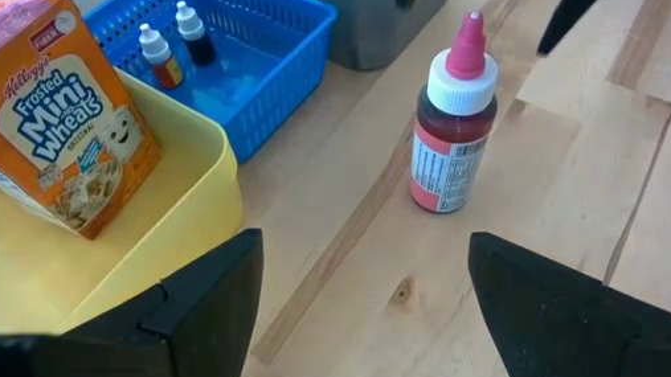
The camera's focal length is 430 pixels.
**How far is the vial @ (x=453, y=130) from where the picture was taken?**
18.4 cm.

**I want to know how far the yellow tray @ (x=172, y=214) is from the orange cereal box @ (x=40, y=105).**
8.1 cm.

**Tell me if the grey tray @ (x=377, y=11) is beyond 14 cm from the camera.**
Yes.

